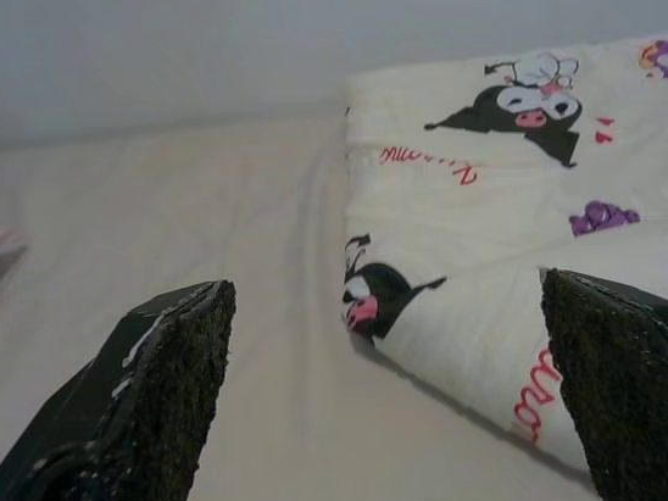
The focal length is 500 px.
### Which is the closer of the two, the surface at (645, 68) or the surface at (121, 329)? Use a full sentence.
When the surface at (645, 68) and the surface at (121, 329) are compared by distance to the camera, the closer is the surface at (121, 329).

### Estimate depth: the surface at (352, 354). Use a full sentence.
The z-distance from the camera to the surface at (352, 354) is 20.1 inches.

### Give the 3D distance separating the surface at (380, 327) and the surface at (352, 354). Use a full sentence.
Measured point to point, the surface at (380, 327) and the surface at (352, 354) are 3.1 inches apart.

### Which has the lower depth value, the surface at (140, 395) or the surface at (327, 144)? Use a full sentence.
The surface at (140, 395) and the surface at (327, 144) differ in depth, and the closer of them is the surface at (140, 395).

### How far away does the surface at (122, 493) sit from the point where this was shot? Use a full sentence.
The distance from the camera to the surface at (122, 493) is 2.4 inches.

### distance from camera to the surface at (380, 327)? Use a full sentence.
The camera is separated from the surface at (380, 327) by 17.5 inches.

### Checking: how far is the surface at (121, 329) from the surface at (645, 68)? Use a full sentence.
The estimated distance from the surface at (645, 68) to the surface at (121, 329) is 33.1 inches.

